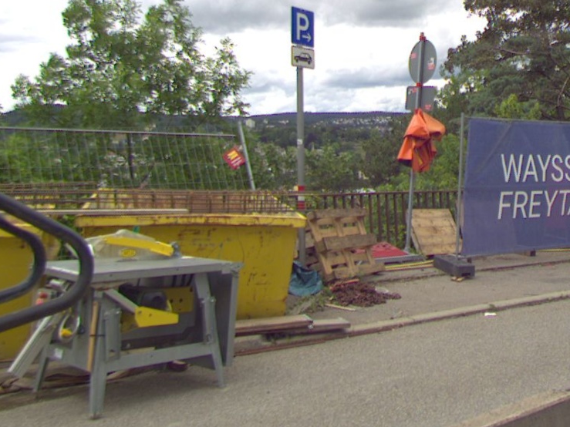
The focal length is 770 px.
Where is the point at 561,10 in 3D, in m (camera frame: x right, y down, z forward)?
(7.55, -5.32, 19.80)

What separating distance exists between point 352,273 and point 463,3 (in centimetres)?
1329

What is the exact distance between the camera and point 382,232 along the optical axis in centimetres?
1070

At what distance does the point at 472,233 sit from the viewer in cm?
983

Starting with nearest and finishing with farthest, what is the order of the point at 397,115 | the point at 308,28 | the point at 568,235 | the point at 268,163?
the point at 308,28
the point at 568,235
the point at 268,163
the point at 397,115

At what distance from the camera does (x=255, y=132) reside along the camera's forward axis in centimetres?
1158

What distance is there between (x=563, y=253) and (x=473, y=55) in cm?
768

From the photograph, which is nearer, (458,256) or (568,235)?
(458,256)

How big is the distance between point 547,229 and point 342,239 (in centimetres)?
346

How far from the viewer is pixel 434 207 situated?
12.9 metres

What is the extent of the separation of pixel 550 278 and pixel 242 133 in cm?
481

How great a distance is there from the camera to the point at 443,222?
10896 millimetres

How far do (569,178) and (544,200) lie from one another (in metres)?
0.59

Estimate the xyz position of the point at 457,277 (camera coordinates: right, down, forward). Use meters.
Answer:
(2.15, 0.77, 9.33)

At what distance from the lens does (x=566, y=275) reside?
31.2 ft

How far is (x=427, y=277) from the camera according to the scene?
30.6 ft

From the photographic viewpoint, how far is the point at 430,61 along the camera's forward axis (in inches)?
398

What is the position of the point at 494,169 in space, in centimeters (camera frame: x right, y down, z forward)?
(277, -54, 986)

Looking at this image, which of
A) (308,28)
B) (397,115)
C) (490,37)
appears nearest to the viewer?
(308,28)

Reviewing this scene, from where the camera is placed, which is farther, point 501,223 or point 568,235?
point 568,235

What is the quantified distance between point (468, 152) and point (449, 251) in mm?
1572

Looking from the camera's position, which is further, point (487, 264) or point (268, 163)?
point (268, 163)

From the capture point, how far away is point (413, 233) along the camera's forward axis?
35.3ft
